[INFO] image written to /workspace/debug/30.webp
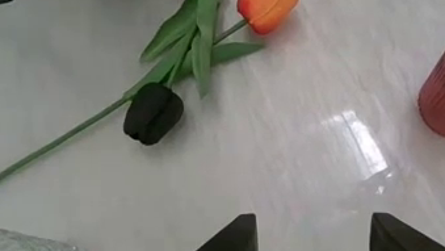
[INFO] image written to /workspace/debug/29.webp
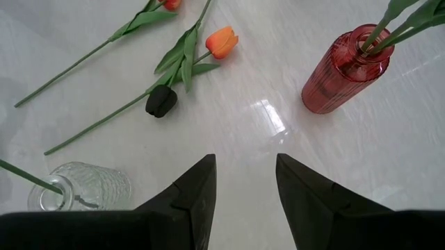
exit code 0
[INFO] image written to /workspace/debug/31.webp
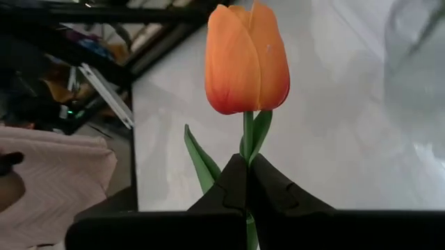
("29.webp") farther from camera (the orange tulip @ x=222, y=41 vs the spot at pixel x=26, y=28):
the spot at pixel x=26, y=28
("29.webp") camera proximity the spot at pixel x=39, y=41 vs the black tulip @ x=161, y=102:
the black tulip @ x=161, y=102
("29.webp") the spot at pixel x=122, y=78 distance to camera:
34.0 centimeters
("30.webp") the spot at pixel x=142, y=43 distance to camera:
35.8 centimeters
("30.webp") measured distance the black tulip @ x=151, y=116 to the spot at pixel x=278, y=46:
11.1 centimeters
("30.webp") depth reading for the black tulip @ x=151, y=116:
30.2 centimeters
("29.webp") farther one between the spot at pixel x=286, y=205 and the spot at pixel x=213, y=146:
the spot at pixel x=213, y=146
